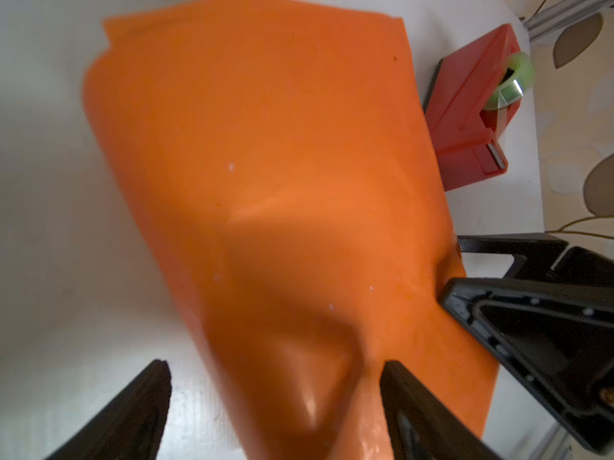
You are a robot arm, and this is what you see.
How far are you from the paper at x=269, y=179? Measure from the fingertips. Use a full sentence. The straight-line distance between the gripper tips and the paper at x=269, y=179 is 6.7 cm.
